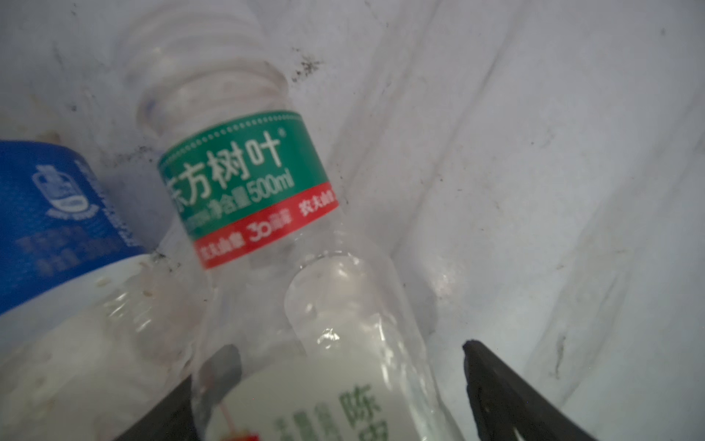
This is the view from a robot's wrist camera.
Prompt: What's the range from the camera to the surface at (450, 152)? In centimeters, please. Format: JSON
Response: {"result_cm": 10.6}

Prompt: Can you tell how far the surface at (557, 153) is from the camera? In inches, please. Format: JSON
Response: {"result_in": 4.2}

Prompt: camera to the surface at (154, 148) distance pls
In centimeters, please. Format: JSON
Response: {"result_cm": 10.2}

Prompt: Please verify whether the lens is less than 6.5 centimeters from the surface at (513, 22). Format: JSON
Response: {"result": false}

